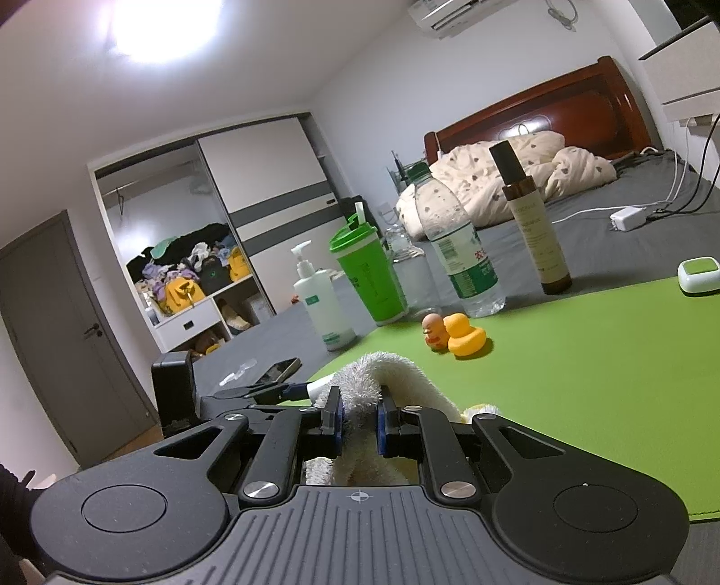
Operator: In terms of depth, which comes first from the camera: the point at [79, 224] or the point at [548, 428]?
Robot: the point at [548, 428]
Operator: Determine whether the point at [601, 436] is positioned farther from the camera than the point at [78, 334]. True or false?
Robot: false
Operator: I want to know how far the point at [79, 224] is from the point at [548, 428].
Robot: 3.12 meters
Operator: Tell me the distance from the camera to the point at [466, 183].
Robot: 1.25 meters
